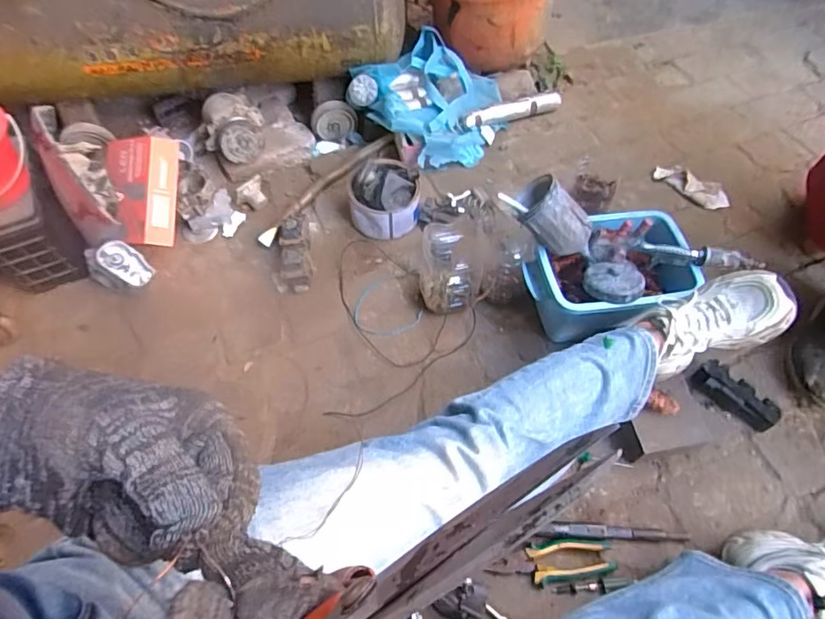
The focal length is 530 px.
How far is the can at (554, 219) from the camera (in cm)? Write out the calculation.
Endpoints: (526, 186), (585, 254)
Real size ≈ 15.5 cm
Size in pixels = √((585 − 526)² + (254 − 186)²) = 90 px
Depth = focal length × real size ÷ size in pixels = 530 × 15.5 ÷ 90 = 91.3 cm
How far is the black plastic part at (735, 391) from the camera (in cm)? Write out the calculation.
Endpoints: (696, 369), (776, 424)
Real size ≈ 16.0 cm
Size in pixels = √((776 − 696)² + (424 − 369)²) = 97 px
Depth = focal length × real size ÷ size in pixels = 530 × 16.0 ÷ 97 = 87.4 cm
